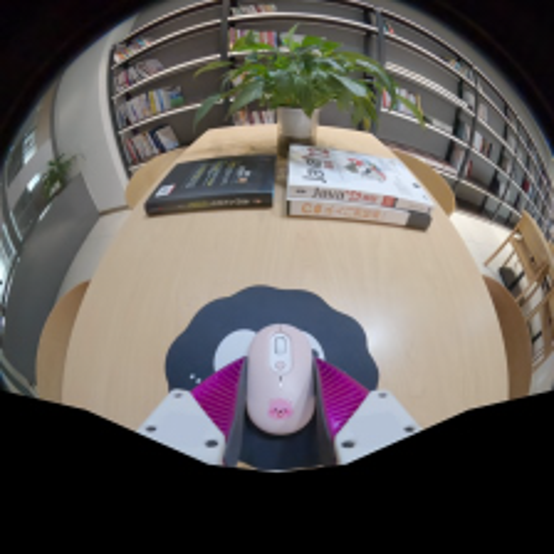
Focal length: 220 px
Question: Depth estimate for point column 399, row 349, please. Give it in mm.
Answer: Looks like 207 millimetres.

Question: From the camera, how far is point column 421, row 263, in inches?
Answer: The depth is 11.1 inches.

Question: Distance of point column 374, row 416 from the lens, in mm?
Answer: 76 millimetres from the camera.

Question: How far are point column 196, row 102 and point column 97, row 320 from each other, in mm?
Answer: It comes to 1831 millimetres.

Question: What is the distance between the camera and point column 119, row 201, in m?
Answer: Looks like 1.759 metres.

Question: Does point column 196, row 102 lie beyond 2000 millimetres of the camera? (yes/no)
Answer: No

